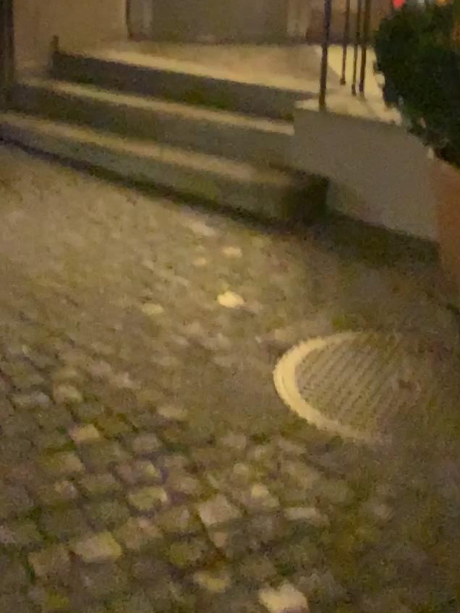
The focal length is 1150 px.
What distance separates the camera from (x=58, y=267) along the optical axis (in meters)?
3.87

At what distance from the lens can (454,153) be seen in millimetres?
3685

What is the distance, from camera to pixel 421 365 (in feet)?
11.1

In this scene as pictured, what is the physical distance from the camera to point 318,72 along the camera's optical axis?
15.2ft

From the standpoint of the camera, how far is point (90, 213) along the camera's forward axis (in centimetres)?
439

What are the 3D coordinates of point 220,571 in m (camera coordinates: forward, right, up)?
(2.37, -0.02, -0.52)

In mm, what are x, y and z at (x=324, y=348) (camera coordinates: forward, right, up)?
(3426, 277, -123)

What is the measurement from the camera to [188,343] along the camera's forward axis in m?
3.41

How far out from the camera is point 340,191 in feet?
14.8

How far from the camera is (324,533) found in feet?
8.29

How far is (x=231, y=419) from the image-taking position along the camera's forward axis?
9.76 feet

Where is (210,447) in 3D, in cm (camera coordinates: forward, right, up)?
(284, -5, -33)
